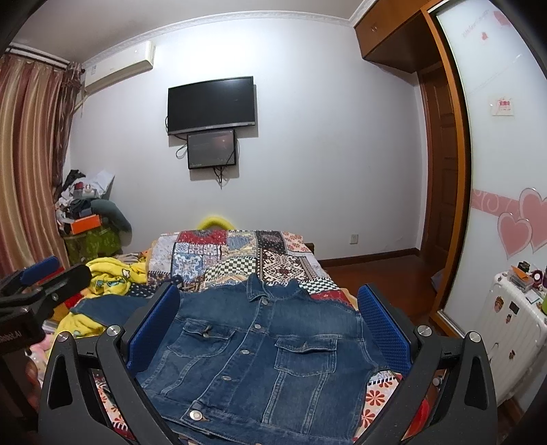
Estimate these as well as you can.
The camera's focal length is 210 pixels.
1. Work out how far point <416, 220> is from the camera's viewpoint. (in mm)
1876 millimeters
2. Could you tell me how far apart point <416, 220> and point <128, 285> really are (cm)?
248.3 centimeters
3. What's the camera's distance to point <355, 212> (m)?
1.796 meters
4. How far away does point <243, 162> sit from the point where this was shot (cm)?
160.6 centimeters
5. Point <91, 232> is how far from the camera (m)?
1.227 meters
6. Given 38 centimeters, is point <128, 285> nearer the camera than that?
no
